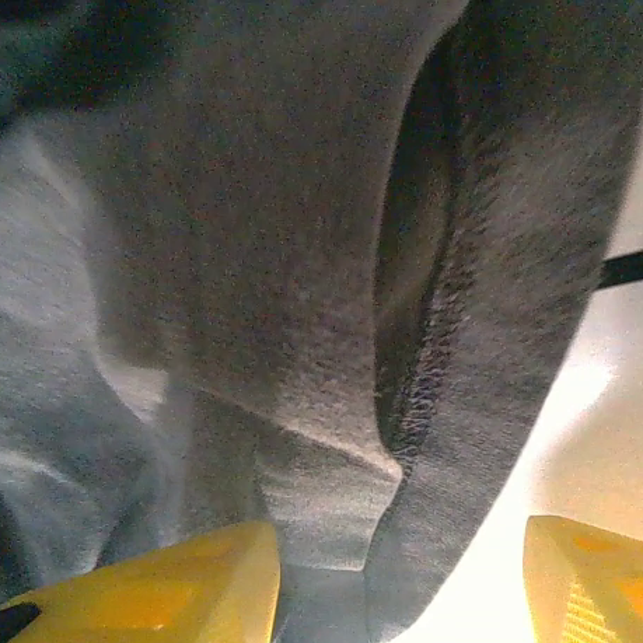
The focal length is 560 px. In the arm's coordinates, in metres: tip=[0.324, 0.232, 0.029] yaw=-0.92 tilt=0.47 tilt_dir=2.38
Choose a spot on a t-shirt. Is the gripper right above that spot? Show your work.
T-shirt: pixel (360, 282)
Spot straight below the gripper: (426, 501)
Gap right in the picture ≈ -0.007 m
Gap up in the picture ≈ 0.045 m
Picture right, in the arm's axes = (cos(yaw), sin(yaw)) = (cos(-0.92), sin(-0.92)) = (0.606, -0.796)
Picture up, in the arm's axes = (-sin(yaw), cos(yaw)) = (0.796, 0.606)
Move = gap right × picture right + gap up × picture up = -0.007 × (0.606, -0.796) + 0.045 × (0.796, 0.606) = (0.032, 0.033) m
New position = tip + move = (0.324, 0.232) + (0.032, 0.033) = (0.356, 0.265) m
Length of the move = √(0.032² + 0.033²) = 0.046 m
Lined up (within 0.02 m)? 0.046 ≥ 0.02, so no
